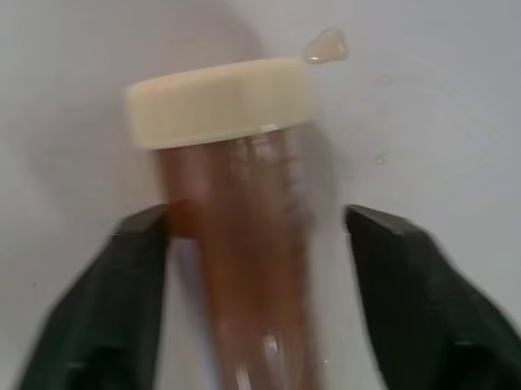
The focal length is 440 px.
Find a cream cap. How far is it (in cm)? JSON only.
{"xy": [219, 101], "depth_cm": 8.1}
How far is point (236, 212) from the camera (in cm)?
9.0
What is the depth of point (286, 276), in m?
0.097
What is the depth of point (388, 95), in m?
0.106
